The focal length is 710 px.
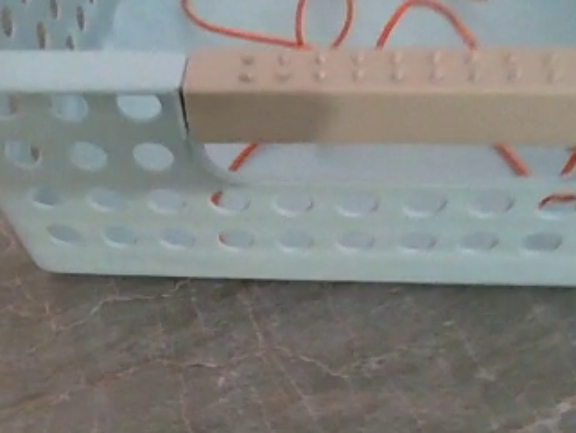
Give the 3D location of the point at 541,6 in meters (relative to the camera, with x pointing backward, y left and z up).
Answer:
(-0.261, -0.091, 0.075)

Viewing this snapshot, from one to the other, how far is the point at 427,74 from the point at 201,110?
0.127 feet

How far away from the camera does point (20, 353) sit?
18.4 cm

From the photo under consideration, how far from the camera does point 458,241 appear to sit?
17.0cm

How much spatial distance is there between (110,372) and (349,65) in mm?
104

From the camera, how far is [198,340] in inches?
7.27

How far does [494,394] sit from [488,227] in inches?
1.66

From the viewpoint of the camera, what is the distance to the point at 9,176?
158mm

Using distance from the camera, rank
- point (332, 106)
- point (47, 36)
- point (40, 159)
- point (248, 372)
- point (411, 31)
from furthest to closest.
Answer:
point (411, 31), point (47, 36), point (248, 372), point (40, 159), point (332, 106)

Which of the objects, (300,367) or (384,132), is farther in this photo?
(300,367)

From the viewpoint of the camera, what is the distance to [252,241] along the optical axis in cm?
17.5

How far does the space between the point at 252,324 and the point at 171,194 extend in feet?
0.151

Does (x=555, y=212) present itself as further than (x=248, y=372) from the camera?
No

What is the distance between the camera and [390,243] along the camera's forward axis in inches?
6.74

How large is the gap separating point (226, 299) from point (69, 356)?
45 millimetres

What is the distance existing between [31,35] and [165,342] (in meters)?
0.093

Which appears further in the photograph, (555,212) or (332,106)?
(555,212)

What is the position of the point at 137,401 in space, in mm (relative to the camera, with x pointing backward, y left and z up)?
(-174, 38, -47)

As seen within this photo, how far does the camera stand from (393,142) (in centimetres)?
12.9

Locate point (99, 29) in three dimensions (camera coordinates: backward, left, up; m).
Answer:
(-0.247, 0.067, 0.066)

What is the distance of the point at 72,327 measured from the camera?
0.617 feet

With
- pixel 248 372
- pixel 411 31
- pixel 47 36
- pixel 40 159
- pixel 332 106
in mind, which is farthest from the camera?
pixel 411 31

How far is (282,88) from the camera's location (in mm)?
119
